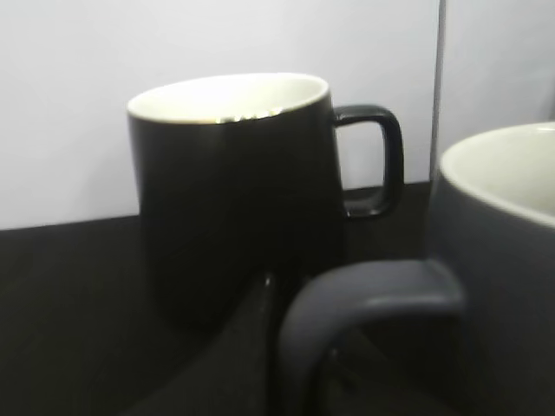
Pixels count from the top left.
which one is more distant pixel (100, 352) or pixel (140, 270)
Pixel (140, 270).

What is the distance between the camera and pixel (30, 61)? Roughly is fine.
0.23 m.

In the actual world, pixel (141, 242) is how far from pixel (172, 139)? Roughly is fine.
0.11 m.

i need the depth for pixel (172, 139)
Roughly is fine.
0.14 m.

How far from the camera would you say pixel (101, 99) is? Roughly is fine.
0.24 m.

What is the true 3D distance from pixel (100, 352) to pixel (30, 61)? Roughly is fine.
0.16 m.

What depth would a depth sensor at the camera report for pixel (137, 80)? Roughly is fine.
0.24 m.

